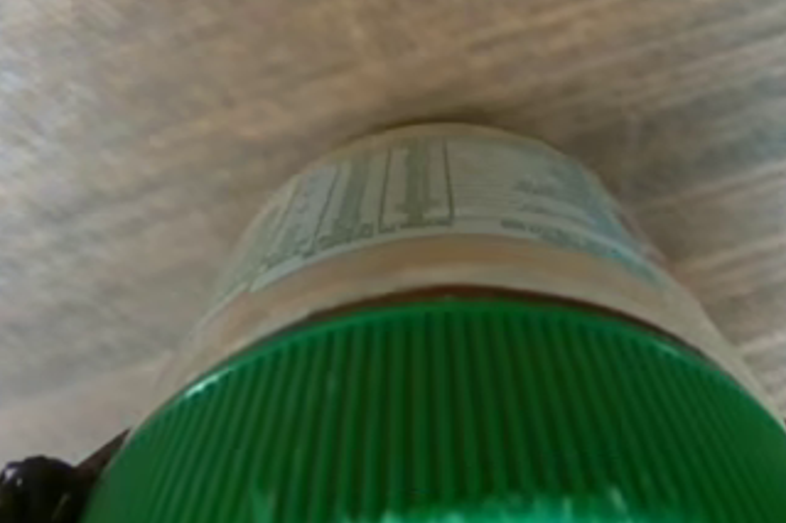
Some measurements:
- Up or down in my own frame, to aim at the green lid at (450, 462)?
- Up, in its own frame.
